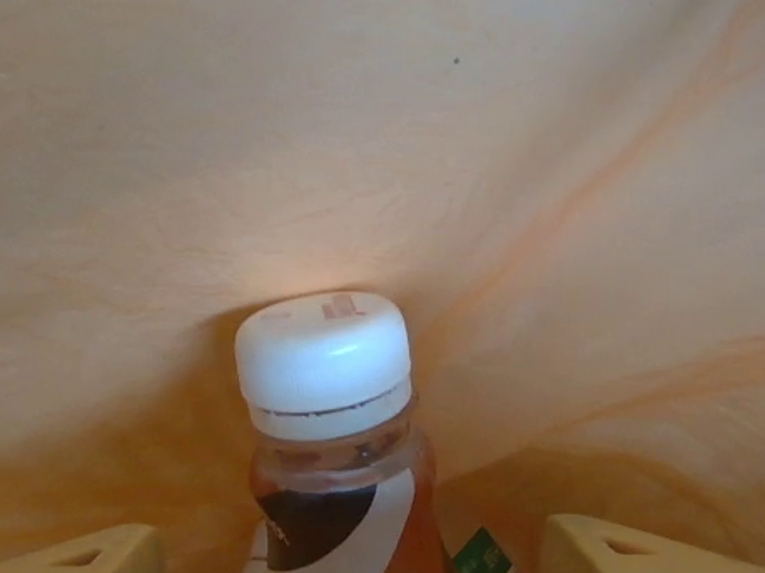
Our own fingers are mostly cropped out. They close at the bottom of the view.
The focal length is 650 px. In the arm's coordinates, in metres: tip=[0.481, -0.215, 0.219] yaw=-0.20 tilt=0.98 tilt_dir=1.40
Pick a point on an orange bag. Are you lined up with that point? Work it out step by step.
Orange bag: at (316, 114)
Where the gripper would land, going straight down: (349, 554)
Gap right in the picture: about -0.003 m
Gap up in the picture: about 0.047 m
Picture right, in the arm's axes = (cos(yaw), sin(yaw)) = (cos(-0.20), sin(-0.20)) = (0.980, -0.199)
Picture up, in the arm's axes = (-sin(yaw), cos(yaw)) = (0.199, 0.980)
Move = gap right * picture right + gap up * picture up = -0.003 * (0.980, -0.199) + 0.047 * (0.199, 0.980) = (0.006, 0.047) m
New position = tip + move = (0.481, -0.215) + (0.006, 0.047) = (0.487, -0.168) m
Length of the move = sqrt(0.006^2 + 0.047^2) = 0.047 m
Lined up (within 0.02 m)? 0.047 >= 0.02, so no
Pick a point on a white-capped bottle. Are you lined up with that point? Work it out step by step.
White-capped bottle: at (324, 375)
Where the gripper would land, going straight down: (349, 554)
Gap right in the picture: about -0.004 m
Gap up in the picture: about 0.023 m
Picture right, in the arm's axes = (cos(yaw), sin(yaw)) = (cos(-0.20), sin(-0.20)) = (0.980, -0.199)
Picture up, in the arm's axes = (-sin(yaw), cos(yaw)) = (0.199, 0.980)
Move = gap right * picture right + gap up * picture up = -0.004 * (0.980, -0.199) + 0.023 * (0.199, 0.980) = (0.001, 0.023) m
New position = tip + move = (0.481, -0.215) + (0.001, 0.023) = (0.482, -0.192) m
Length of the move = sqrt(0.001^2 + 0.023^2) = 0.023 m
Lined up (within 0.02 m)? 0.023 >= 0.02, so no
